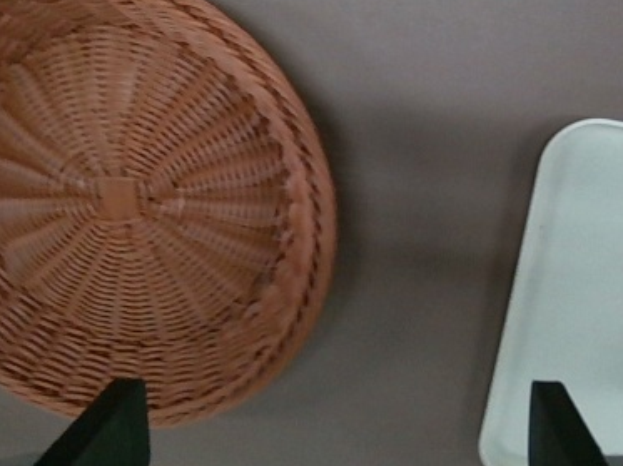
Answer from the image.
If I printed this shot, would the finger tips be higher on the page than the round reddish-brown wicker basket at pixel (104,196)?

no

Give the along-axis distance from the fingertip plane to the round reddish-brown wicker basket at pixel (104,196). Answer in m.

0.269 m

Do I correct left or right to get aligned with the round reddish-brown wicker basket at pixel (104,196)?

left

